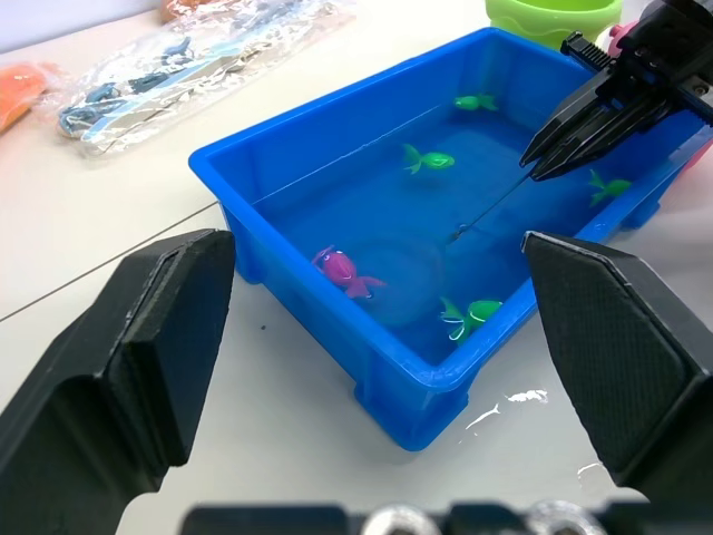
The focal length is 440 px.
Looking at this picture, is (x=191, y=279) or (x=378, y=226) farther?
(x=378, y=226)

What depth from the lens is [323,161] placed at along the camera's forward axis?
0.296m

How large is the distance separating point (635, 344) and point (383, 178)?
0.888 feet

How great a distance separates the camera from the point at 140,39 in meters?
0.467

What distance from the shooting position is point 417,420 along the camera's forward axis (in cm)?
19.6

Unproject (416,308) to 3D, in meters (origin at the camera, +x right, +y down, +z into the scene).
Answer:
(0.035, 0.024, 0.252)

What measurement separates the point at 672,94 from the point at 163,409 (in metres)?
0.279

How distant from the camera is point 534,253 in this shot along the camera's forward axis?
95 mm

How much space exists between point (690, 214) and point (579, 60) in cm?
13.4

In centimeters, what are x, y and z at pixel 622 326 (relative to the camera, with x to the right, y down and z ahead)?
(4.1, 0.9, 6.6)

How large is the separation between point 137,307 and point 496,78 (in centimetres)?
37.7

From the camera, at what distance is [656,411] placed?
0.060m

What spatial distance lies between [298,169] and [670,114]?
0.218 meters

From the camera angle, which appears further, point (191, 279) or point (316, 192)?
point (316, 192)

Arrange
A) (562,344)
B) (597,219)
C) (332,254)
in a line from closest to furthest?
(562,344)
(597,219)
(332,254)

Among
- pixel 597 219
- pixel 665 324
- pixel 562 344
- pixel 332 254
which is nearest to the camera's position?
pixel 665 324

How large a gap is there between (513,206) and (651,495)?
263 mm

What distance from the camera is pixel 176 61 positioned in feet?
1.451

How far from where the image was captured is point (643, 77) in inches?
9.18

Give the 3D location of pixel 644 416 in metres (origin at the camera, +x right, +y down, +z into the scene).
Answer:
(0.042, 0.022, 0.062)

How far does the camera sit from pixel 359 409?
0.223 m

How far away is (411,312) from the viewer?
0.819ft
